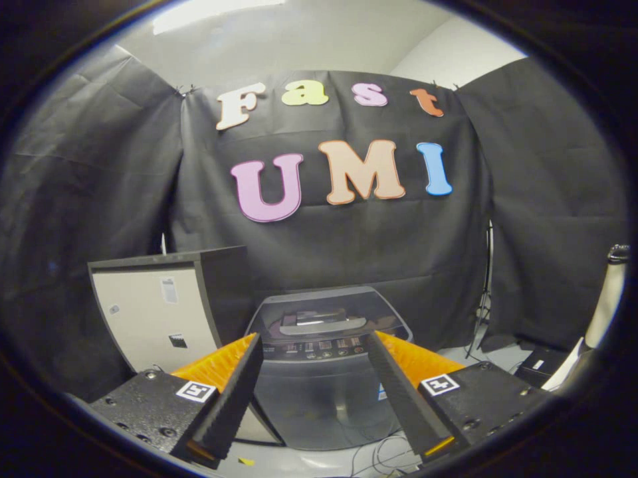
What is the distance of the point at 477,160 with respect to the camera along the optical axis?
855mm

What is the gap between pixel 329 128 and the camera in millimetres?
798

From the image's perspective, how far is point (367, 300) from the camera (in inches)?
23.52

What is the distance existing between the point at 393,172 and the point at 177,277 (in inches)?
33.42

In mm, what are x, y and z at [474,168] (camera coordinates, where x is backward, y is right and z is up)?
(-852, 797, 423)

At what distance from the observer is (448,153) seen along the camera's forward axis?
845mm

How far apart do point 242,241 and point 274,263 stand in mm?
161

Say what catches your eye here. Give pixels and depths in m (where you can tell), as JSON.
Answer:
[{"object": "cabinet", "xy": [169, 312], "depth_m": 0.351}, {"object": "washing machine", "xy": [325, 372]}]

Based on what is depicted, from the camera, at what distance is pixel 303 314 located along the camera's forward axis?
1.800ft

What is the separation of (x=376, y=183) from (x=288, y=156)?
0.369 m

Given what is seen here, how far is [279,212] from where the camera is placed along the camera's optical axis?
81.8 cm

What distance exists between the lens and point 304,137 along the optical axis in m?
0.794

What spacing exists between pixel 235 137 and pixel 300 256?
65.8 centimetres

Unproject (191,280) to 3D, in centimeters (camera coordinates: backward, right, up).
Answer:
(-34.6, -23.5, -8.6)

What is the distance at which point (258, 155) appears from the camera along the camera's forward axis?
0.799 m
